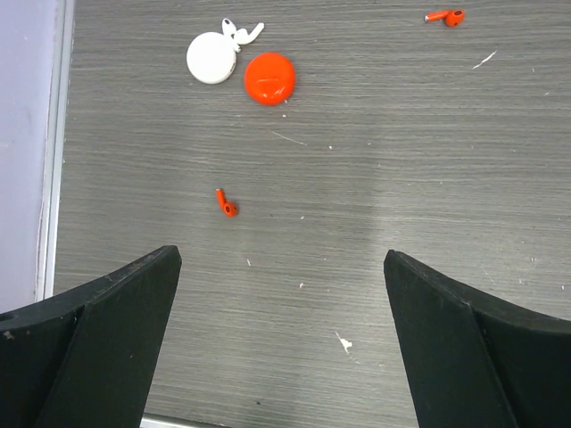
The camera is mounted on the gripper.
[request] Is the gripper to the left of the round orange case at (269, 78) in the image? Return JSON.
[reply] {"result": false}
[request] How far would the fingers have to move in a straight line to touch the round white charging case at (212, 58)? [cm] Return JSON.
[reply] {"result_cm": 26.1}
